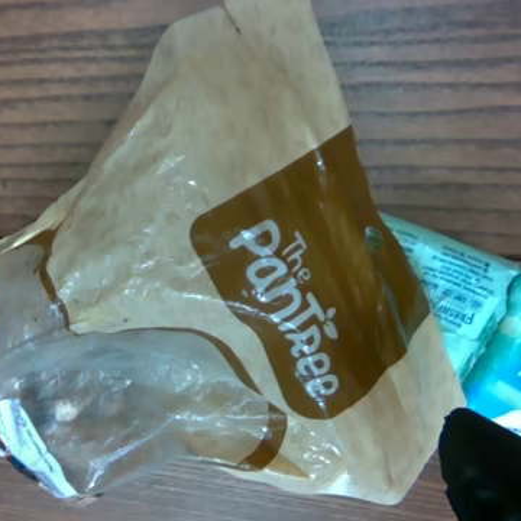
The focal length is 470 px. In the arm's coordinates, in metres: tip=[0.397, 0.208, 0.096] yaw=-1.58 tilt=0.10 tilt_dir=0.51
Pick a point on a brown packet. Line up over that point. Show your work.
Brown packet: at (193, 323)
Spot straight below the gripper: (223, 329)
Gap right in the image ≈ -0.009 m
Gap up in the image ≈ 0.002 m
Image right, in the arm's axes = (cos(yaw), sin(yaw)) = (cos(-1.58), sin(-1.58)) = (-0.009, -1.000)
Image up, in the arm's axes = (-sin(yaw), cos(yaw)) = (1.000, -0.009)
Move = gap right × image right + gap up × image up = -0.009 × (-0.009, -1.000) + 0.002 × (1.000, -0.009) = (0.002, 0.009) m
Goal = tip + move = (0.397, 0.208) + (0.002, 0.009) = (0.399, 0.217) m
Distance to move = √(0.002² + 0.009²) = 0.009 m
Lined up already (within 0.02 m)? 0.009 < 0.02, so yes
